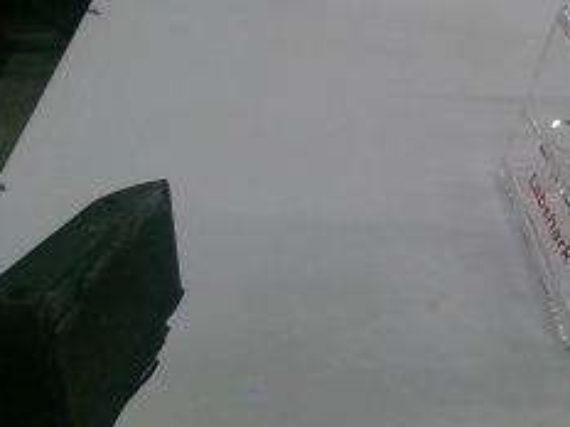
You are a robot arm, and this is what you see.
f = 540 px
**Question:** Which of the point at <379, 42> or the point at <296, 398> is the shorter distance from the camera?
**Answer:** point at <296, 398>

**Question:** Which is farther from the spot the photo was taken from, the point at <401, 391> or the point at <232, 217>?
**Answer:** point at <232, 217>

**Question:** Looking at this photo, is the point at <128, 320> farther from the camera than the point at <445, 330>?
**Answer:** No.

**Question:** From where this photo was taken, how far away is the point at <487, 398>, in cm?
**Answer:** 15.0

